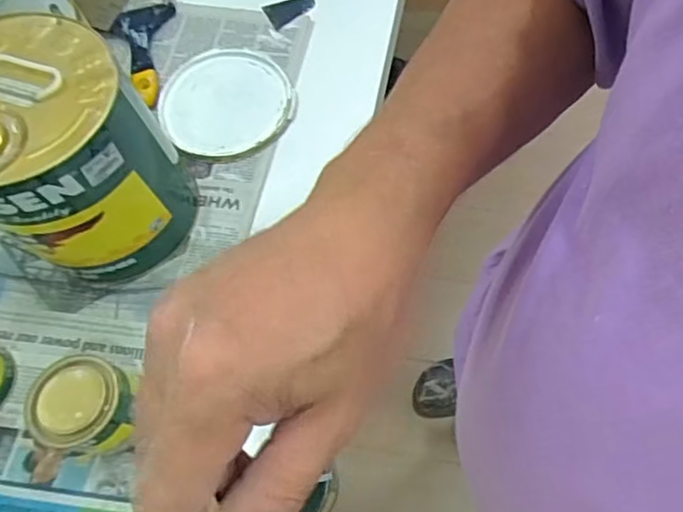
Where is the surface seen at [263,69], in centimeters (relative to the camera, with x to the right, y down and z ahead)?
(-8.7, -22.3, 71.4)

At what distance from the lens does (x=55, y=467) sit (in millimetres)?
578

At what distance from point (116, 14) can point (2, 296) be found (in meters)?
0.343

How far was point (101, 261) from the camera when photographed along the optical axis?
1.937 feet

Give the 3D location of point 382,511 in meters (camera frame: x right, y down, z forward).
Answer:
(0.093, 0.512, 1.246)

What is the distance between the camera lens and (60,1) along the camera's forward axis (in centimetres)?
58.6

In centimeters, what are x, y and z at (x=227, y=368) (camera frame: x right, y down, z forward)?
(-3.4, 3.4, 19.6)

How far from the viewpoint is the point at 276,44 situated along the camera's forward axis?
72.6 centimetres

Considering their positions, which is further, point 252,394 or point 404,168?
point 404,168

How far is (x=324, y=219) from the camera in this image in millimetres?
234

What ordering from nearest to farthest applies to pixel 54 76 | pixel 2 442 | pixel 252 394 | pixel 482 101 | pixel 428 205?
pixel 252 394 < pixel 428 205 < pixel 482 101 < pixel 54 76 < pixel 2 442

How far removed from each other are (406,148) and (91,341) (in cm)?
46.8

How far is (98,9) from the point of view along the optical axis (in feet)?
2.427

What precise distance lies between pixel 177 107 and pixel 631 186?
0.587 metres

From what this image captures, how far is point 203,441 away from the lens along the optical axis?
19.8 centimetres

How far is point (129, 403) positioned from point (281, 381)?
384mm

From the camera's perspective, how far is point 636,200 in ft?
0.727

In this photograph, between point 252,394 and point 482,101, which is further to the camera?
point 482,101

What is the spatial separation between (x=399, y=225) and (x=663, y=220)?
101mm

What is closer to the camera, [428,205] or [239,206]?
[428,205]

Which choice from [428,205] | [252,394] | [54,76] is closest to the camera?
[252,394]

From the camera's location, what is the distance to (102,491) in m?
0.567

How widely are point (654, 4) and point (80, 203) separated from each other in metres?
0.442
